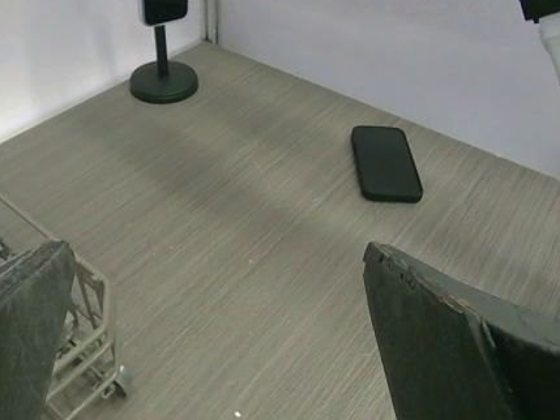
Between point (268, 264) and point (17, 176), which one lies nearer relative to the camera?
point (268, 264)

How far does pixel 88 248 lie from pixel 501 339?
1.766ft

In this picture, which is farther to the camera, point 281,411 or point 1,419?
point 281,411

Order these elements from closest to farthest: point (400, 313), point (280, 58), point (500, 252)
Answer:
point (400, 313), point (500, 252), point (280, 58)

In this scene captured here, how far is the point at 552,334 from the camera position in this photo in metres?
0.086

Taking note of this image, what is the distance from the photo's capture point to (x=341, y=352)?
0.490 meters

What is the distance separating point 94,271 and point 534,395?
0.312 metres

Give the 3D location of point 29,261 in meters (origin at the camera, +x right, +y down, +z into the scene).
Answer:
(-0.060, 0.012, 0.118)

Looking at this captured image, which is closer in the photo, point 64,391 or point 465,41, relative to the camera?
point 64,391

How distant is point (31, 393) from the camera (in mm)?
114

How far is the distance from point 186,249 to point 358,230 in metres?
0.201

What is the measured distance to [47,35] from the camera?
0.717 m

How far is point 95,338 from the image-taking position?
12.11 inches

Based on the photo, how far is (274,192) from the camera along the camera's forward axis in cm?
65.0

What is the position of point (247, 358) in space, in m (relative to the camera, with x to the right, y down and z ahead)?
(-0.031, 0.137, 0.477)

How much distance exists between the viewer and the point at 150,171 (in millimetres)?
665

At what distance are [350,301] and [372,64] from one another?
0.439m

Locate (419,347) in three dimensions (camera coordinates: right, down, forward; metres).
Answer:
(0.030, 0.029, 0.114)

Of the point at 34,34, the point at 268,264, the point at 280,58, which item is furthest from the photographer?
the point at 280,58

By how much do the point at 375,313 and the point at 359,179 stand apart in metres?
0.542

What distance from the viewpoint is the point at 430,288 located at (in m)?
0.109

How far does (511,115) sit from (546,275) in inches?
10.18

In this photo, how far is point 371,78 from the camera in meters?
0.835
